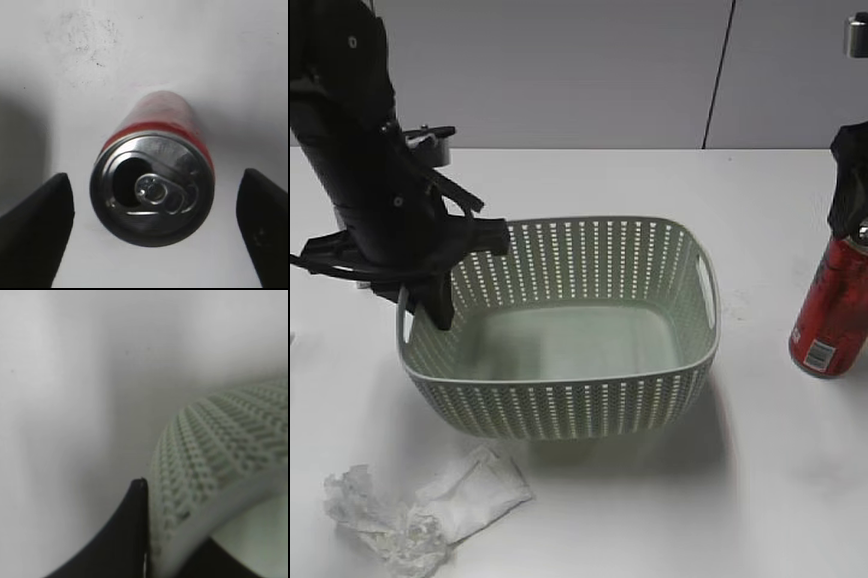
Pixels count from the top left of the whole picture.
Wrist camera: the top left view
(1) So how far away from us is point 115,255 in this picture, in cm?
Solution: That's 29.9 centimetres.
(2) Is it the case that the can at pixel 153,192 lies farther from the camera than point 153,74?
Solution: no
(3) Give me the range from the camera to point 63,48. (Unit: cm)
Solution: Roughly 25.1 centimetres.
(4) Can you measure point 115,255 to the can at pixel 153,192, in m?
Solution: Around 0.197 metres, point to point.
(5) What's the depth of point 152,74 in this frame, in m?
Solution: Approximately 0.250 metres.
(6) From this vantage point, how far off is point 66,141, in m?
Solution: That's 0.272 metres.
